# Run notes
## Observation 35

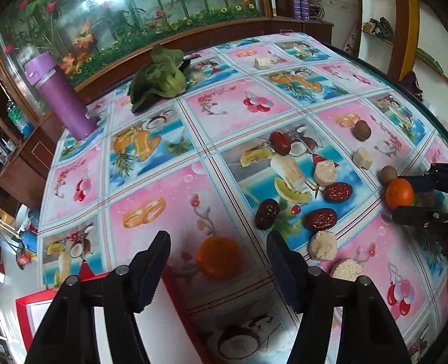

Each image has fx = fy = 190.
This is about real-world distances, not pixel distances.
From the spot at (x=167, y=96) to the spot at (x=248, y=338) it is 14 inches.
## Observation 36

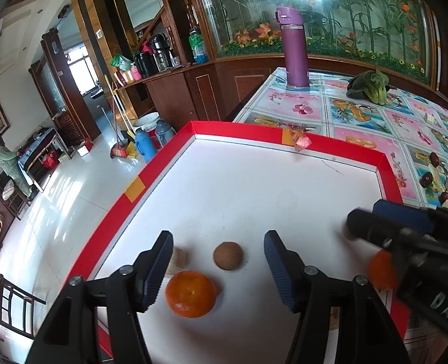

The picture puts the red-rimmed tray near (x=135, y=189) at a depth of 7 inches.
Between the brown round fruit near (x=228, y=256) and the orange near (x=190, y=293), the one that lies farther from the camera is the brown round fruit.
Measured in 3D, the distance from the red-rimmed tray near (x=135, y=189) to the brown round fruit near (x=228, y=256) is 5 inches.
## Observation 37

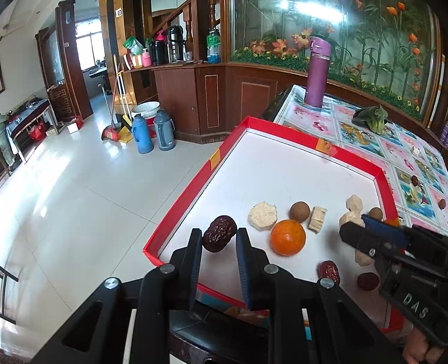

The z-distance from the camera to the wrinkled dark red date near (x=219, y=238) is 4 inches.
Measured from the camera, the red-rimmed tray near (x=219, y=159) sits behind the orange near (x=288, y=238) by 3 inches.
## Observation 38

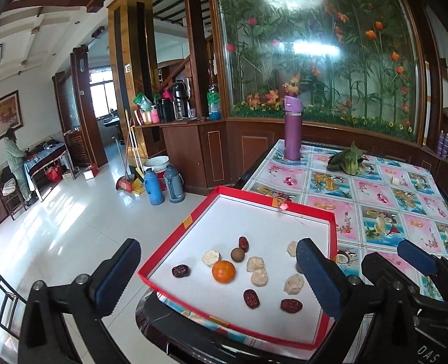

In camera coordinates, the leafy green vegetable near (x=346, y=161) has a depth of 19 inches.
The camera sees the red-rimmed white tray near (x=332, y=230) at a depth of 12 inches.
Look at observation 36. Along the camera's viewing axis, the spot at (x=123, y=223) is 6 inches out.
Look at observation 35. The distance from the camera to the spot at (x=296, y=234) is 6 inches.
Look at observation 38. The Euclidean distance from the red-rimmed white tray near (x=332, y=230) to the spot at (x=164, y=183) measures 68 inches.
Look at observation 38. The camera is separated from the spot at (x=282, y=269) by 10 inches.
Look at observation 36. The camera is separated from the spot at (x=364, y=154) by 7 inches.
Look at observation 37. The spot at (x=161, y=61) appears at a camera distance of 50 inches.
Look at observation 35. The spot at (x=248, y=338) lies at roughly 4 inches from the camera.
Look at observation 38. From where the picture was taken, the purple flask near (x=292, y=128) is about 23 inches away.
